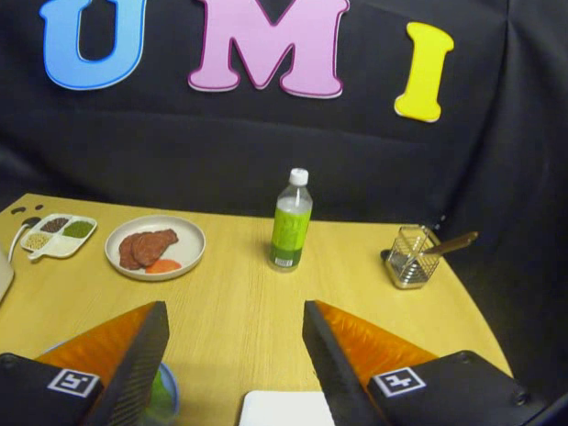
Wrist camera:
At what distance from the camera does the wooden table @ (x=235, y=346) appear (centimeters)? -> 40.0 centimeters
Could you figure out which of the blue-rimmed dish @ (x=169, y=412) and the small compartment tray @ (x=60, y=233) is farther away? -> the small compartment tray
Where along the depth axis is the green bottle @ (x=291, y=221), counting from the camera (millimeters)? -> 506 millimeters
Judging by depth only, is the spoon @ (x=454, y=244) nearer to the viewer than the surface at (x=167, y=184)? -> yes
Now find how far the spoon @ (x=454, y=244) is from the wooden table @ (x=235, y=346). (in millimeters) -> 433 millimeters
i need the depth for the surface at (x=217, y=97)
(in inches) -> 24.5 inches
